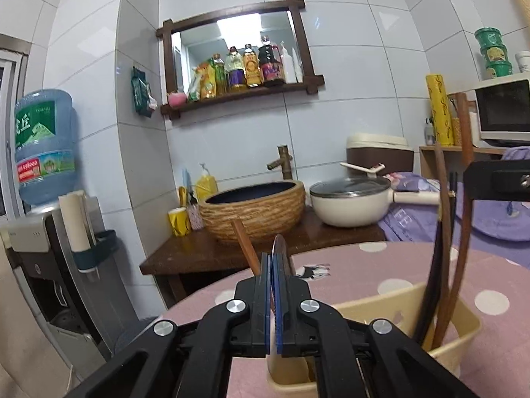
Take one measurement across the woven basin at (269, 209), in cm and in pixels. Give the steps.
Real span ≈ 33.2 cm
Opposite edges: (204, 221), (304, 203)
Span in the image = sqrt((304 - 204)^2 + (221 - 203)^2) = 102 px
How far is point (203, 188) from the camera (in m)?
1.020
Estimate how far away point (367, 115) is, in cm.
103.5
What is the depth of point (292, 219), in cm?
74.1
